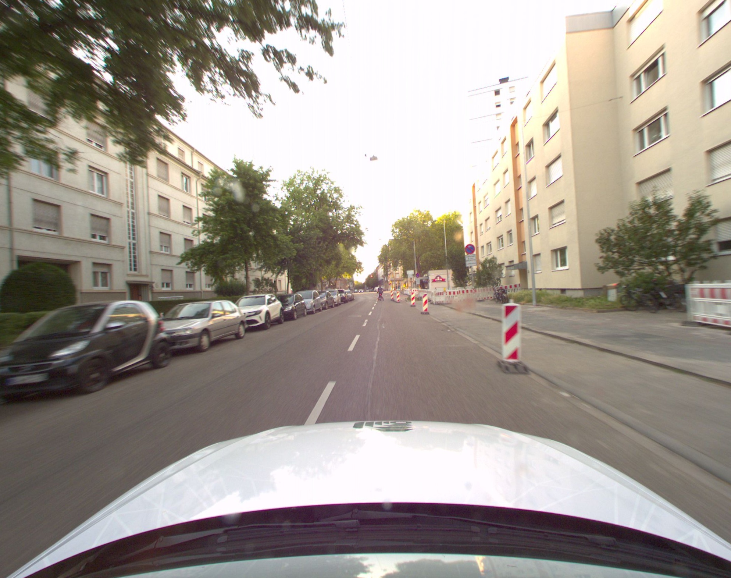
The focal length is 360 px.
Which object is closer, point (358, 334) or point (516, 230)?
point (358, 334)

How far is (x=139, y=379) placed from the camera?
22.8ft

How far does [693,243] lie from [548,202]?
1170cm

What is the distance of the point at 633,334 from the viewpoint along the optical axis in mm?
8311

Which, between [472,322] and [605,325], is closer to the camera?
[605,325]

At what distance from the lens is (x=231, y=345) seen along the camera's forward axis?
1076 cm

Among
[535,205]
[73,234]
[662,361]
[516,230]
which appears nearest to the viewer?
[662,361]

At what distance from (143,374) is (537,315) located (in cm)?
1351

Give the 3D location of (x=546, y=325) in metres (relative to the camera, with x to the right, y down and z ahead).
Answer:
(5.88, 1.16, 11.39)

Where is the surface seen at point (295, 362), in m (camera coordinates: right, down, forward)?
(-1.44, 1.51, 7.51)

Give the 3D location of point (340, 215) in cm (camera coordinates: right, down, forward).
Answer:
(-310, -916, 4482)

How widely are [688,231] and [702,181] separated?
128 inches

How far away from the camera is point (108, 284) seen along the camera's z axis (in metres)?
24.1

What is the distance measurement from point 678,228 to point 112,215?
32119mm

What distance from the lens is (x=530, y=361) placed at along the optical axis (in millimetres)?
6861

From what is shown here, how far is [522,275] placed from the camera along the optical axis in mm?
29908

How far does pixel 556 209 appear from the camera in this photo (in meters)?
22.4

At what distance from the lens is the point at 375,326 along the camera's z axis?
1453 centimetres

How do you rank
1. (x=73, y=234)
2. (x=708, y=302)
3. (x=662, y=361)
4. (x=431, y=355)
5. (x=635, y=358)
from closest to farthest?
(x=662, y=361), (x=635, y=358), (x=431, y=355), (x=708, y=302), (x=73, y=234)

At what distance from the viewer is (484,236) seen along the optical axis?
42466 millimetres

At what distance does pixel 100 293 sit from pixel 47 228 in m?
4.70

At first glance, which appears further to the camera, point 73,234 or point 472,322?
point 73,234

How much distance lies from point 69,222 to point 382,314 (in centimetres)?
1880
